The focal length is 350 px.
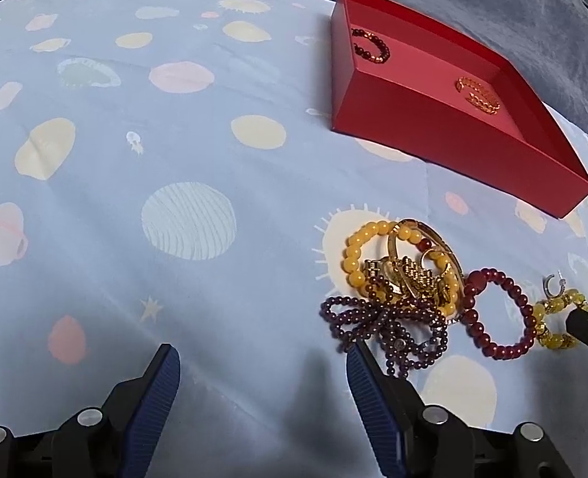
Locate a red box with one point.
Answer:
(430, 137)

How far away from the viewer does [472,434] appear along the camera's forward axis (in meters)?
0.066

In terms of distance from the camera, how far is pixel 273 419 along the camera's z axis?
12.0 cm

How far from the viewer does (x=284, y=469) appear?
11.0cm

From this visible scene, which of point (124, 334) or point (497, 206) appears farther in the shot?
point (497, 206)

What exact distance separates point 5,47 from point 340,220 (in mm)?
355

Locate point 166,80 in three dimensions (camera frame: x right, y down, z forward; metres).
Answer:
(-0.087, -0.114, 0.217)

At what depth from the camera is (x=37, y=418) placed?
0.304 ft

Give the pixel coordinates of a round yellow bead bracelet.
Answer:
(359, 251)

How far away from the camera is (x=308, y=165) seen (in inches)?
7.83

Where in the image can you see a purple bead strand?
[396,324]

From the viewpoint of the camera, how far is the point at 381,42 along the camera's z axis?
33.2 centimetres

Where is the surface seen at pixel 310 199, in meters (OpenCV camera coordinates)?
(0.009, -0.021, 0.185)

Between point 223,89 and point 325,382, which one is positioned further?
point 223,89

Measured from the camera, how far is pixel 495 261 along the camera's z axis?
7.82 inches

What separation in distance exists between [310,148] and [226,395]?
5.82 inches

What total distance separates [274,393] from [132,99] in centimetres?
19.5

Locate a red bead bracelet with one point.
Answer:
(501, 314)

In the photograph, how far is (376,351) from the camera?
0.481 ft

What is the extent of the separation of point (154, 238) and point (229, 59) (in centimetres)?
17.6
